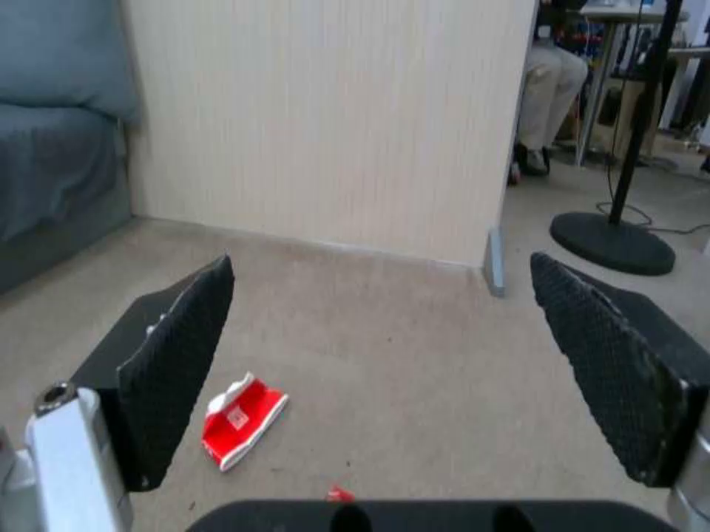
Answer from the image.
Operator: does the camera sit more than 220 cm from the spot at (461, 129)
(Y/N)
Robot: N
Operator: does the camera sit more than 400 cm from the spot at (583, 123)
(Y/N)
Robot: N
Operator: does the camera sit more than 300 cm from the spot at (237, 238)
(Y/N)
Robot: N
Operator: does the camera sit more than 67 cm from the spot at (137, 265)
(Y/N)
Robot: Y
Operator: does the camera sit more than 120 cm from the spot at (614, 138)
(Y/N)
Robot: Y
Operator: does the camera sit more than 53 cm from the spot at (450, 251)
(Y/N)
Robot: Y
